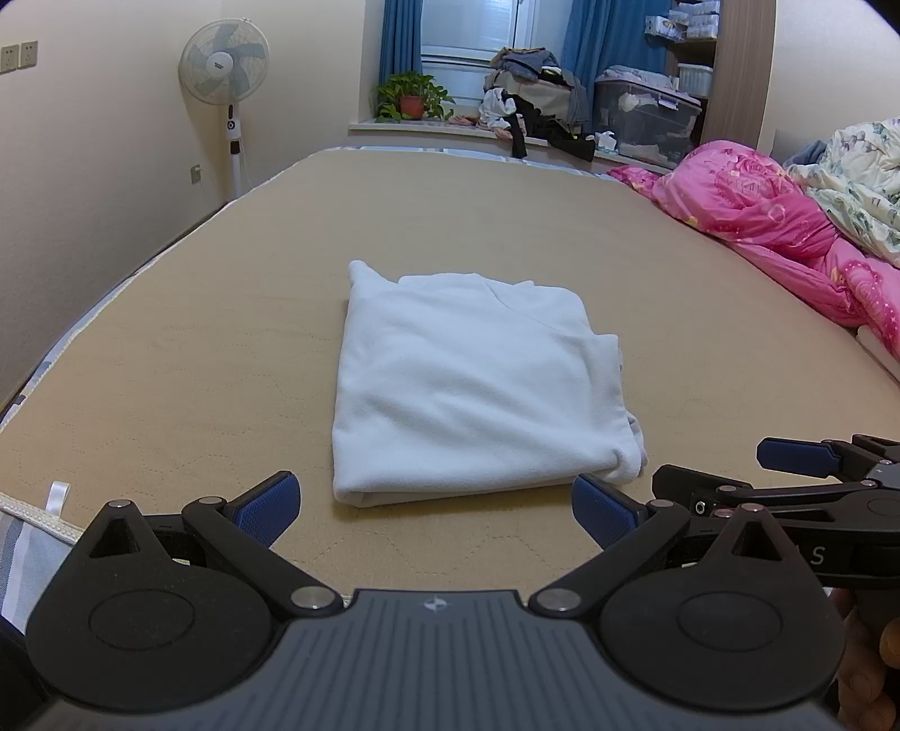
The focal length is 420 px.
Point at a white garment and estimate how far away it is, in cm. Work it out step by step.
Location: (472, 382)
Edge pixels: (336, 384), (621, 380)
Apparent size = √((621 − 336)² + (384 − 380)²) = 285 px
True size ≈ 22.8 cm
Depth = focal length × true size ÷ apparent size = 420 × 22.8 ÷ 285 = 33.6 cm
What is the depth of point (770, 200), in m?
0.87
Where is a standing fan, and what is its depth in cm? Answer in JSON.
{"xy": [225, 73], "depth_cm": 130.9}
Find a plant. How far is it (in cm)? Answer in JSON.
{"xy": [412, 89], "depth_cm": 194.7}
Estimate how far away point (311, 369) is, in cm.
37.9
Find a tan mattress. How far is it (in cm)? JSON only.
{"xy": [225, 337], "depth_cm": 40.8}
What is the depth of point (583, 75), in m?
2.01
